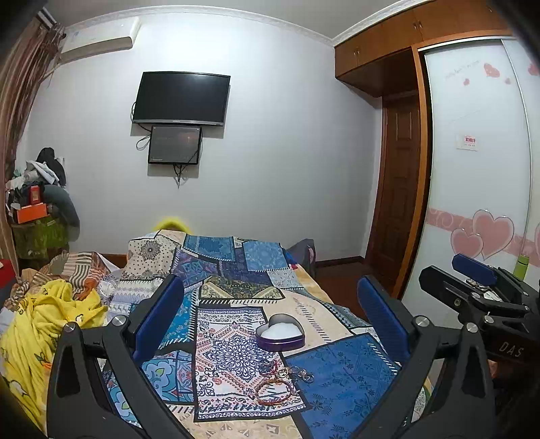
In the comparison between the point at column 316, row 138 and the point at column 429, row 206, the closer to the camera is the point at column 429, row 206.
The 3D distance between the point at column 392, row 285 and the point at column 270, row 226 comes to 1.35 m.
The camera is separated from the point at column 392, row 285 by 1.73 m.
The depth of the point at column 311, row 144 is 1.81 m.
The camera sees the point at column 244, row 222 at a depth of 1.75 m.
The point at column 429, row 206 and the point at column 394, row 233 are 0.95 m apart.
